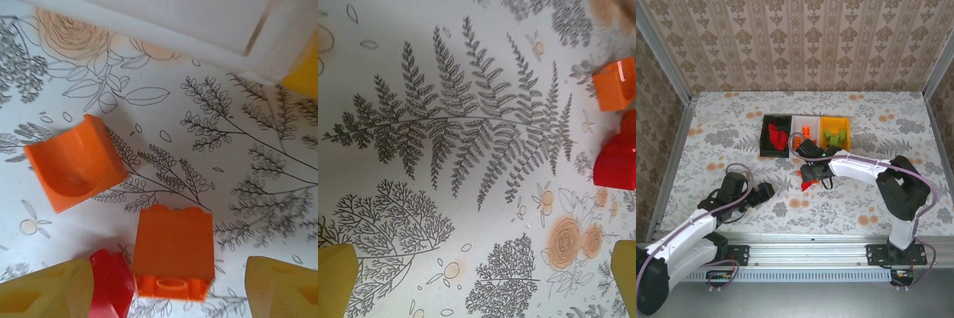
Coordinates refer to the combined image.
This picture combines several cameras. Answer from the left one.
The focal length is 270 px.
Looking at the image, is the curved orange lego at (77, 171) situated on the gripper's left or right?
Left, judging by the image.
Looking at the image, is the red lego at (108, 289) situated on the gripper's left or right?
Left, judging by the image.
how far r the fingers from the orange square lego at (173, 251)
0.015 m away.
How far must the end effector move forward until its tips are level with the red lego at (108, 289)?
The red lego at (108, 289) is 0.012 m ahead.
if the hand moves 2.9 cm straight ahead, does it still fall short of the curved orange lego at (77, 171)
yes
